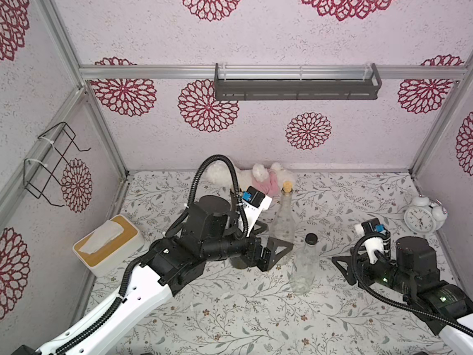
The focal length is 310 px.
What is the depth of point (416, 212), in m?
1.013
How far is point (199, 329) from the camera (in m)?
0.850
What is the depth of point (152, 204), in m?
1.135
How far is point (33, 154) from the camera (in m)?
0.761
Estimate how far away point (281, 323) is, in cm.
86.1
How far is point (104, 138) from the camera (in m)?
1.115
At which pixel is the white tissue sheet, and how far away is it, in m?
(106, 232), 0.989 m
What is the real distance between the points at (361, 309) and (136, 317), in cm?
65.8
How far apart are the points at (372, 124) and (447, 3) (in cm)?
40.0
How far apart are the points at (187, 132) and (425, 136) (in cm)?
88.9
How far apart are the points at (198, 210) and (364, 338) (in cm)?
62.3
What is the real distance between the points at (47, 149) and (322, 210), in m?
0.857
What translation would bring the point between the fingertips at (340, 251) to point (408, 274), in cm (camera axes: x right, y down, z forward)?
7.8, 1.2, -18.3
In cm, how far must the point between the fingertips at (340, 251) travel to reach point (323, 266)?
22.4
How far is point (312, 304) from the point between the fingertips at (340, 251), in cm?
22.7
